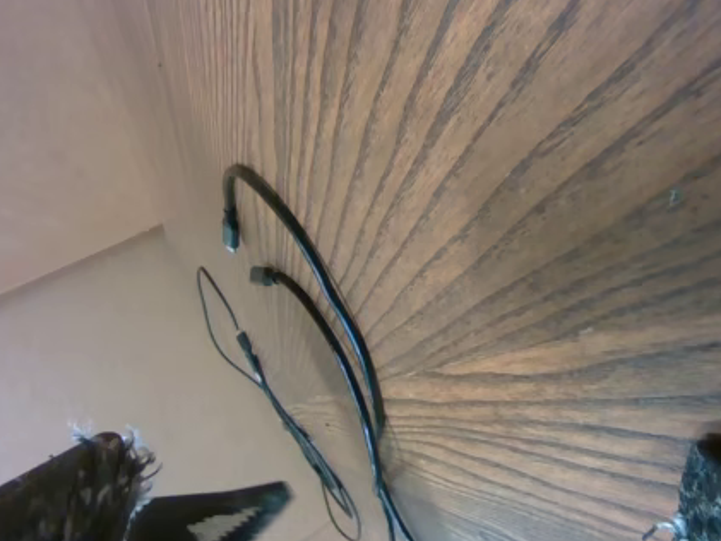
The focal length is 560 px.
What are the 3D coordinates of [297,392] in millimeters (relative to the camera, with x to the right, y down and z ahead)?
(-54, 107, 495)

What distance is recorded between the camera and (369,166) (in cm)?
14.7

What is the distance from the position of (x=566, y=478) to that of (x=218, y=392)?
36.96 inches

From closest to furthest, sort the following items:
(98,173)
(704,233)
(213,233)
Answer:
(704,233), (213,233), (98,173)

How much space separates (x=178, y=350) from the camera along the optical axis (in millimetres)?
1025

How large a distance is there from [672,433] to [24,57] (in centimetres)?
56.2

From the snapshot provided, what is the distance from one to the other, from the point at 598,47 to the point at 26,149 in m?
0.66

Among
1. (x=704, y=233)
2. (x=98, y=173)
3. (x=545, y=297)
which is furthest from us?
(x=98, y=173)

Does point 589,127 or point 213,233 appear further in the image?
point 213,233

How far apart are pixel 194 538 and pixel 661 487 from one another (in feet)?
0.95

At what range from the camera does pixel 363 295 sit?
0.670 feet

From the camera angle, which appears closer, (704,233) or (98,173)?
(704,233)

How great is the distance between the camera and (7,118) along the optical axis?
21.87 inches

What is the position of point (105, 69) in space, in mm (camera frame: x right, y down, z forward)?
(-224, -179, 513)

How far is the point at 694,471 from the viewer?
8.7 cm

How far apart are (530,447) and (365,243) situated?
77mm

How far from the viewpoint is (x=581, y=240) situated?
9.1cm

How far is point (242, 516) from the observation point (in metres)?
0.34

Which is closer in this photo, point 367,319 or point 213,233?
point 367,319

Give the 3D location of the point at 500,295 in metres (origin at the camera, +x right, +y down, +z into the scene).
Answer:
(0.031, 0.006, 0.121)

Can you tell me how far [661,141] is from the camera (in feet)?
0.22

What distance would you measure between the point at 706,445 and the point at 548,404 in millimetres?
44

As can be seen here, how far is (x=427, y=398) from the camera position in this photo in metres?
0.20
